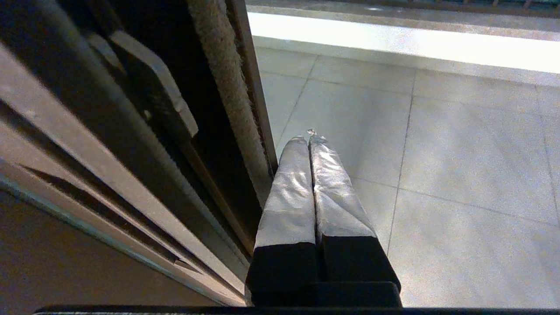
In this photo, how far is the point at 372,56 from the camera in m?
1.655

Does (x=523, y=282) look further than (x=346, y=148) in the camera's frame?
No

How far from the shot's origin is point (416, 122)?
138.9cm

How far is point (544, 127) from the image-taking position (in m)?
1.296

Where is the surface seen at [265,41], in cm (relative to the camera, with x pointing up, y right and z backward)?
(78.7, -9.0, -183.4)

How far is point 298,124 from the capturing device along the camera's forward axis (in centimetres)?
146.1

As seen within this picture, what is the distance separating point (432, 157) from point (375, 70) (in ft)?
1.983

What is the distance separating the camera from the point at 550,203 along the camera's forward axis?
1.120 metres

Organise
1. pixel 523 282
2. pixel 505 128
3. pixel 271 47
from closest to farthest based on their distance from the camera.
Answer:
1. pixel 523 282
2. pixel 505 128
3. pixel 271 47

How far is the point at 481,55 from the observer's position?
1.459 meters

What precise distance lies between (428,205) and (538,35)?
0.959m

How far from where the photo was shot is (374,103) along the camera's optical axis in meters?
1.477

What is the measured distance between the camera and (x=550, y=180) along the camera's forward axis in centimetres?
116.7

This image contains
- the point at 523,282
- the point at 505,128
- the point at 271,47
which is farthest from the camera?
the point at 271,47

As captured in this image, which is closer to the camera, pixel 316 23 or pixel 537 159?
pixel 537 159

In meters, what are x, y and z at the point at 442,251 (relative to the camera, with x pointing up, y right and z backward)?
(-0.335, 0.618, -1.071)

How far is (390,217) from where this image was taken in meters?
1.163

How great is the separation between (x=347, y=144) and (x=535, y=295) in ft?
2.861

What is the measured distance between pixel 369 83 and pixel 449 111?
42.4 centimetres

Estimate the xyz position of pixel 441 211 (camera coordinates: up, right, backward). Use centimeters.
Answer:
(-19.9, 65.9, -115.1)

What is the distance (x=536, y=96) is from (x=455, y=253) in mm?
967

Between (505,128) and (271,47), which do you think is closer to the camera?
(505,128)

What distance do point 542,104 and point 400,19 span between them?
2.635 feet
